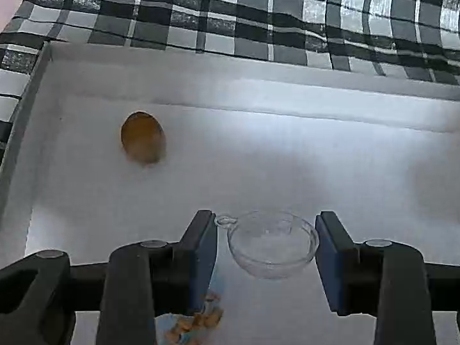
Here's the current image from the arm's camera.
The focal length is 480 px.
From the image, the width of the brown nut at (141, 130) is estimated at 1.9 centimeters.
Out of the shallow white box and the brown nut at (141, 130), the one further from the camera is the shallow white box.
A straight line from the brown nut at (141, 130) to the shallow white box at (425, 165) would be 14.8 centimeters long.
